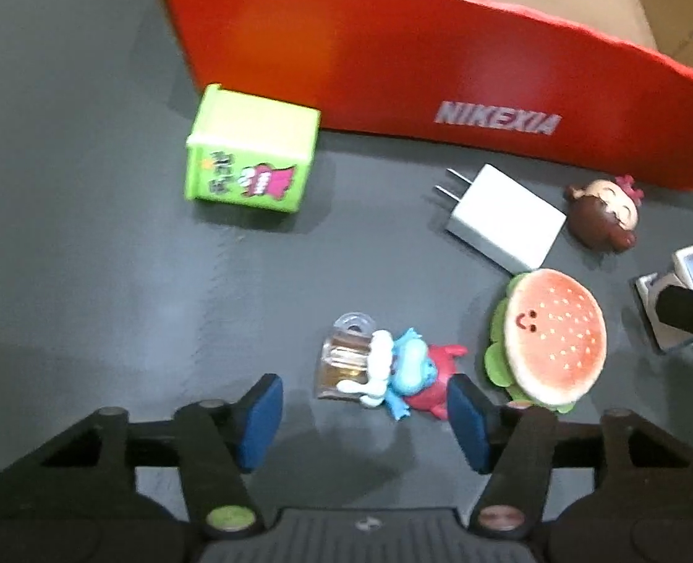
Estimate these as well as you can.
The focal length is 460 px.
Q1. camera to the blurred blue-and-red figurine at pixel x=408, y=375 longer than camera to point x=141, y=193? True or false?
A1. false

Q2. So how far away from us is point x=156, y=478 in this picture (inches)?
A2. about 7 in

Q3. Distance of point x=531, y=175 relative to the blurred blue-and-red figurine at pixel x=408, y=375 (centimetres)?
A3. about 14 cm

